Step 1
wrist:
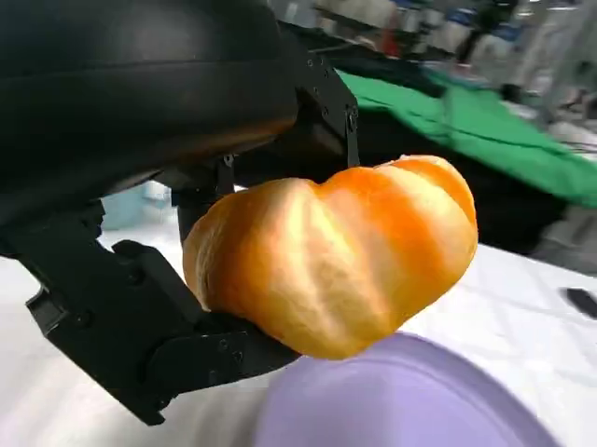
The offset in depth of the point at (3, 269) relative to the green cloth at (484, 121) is -0.520 meters.
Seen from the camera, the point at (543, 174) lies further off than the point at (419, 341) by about 0.383 meters.
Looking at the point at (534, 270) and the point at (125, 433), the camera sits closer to the point at (125, 433).
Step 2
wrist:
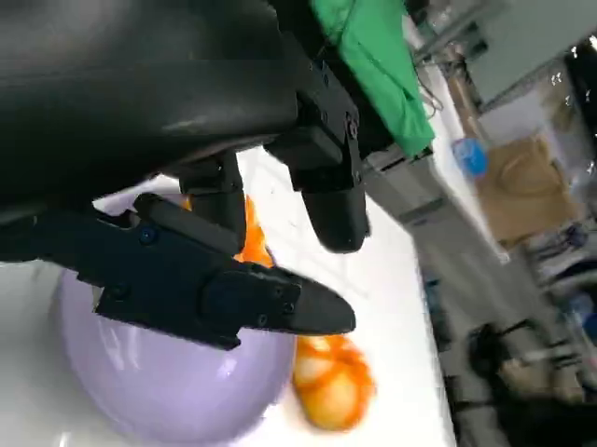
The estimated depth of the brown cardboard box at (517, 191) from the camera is 1.096 meters.
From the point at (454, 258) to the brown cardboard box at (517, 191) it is 1.494 meters.
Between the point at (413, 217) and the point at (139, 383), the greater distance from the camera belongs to the point at (413, 217).
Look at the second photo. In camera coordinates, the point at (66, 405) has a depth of 0.211 meters.
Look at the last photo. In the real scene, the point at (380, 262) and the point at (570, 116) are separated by 5.405 meters, point to point.
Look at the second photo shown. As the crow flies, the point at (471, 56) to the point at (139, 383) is 1.301 meters.
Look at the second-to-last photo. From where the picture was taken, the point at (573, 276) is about 0.505 meters away.
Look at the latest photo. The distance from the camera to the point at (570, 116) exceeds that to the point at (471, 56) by 3.473 meters.
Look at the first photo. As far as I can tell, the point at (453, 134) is 0.652 meters from the camera.
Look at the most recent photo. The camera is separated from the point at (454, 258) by 2.500 meters.
